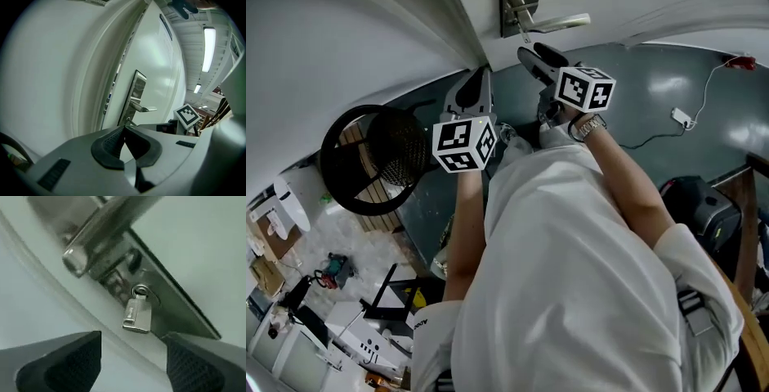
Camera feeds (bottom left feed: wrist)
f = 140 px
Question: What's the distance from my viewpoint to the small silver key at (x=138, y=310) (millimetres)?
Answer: about 137 millimetres

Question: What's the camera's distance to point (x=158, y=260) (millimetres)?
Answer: about 145 millimetres

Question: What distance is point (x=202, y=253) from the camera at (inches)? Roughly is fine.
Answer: about 5 inches

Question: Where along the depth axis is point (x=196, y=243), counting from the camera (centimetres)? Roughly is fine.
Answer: about 12 centimetres

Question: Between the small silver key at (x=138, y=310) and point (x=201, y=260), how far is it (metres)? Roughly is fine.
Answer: about 0.08 metres

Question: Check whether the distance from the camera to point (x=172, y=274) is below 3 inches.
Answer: no

